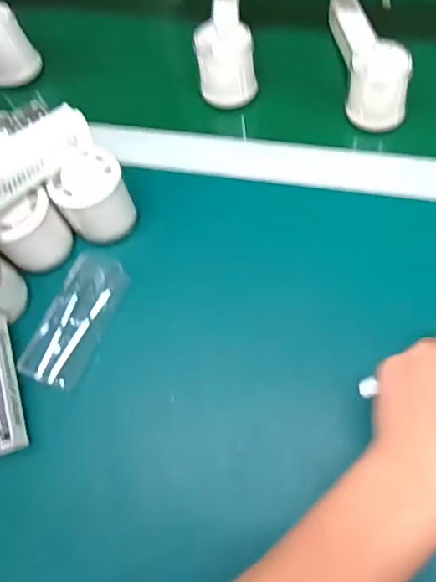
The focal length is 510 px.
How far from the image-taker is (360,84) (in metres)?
0.440

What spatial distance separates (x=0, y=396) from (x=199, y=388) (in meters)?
0.170

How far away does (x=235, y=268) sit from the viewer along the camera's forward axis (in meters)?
0.498

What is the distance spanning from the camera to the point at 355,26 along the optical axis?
475 mm

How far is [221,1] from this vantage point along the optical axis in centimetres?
51.5

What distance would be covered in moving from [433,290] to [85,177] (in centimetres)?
33.8

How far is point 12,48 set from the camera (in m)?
0.531

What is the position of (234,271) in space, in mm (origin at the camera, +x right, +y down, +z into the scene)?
(20, -21, 498)

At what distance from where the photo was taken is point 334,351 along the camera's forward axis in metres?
0.513

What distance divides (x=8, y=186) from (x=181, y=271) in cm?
15.9

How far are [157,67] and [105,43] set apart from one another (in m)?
0.108

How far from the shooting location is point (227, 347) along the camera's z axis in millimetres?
497

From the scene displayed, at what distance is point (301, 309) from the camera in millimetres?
514

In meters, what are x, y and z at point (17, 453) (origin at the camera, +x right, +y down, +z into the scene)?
(-0.144, 0.118, 0.406)

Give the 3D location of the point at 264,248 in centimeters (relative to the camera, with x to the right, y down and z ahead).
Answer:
(4.9, -4.5, 50.3)

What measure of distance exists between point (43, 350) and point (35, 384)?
0.026 meters

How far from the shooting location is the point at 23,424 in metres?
0.396
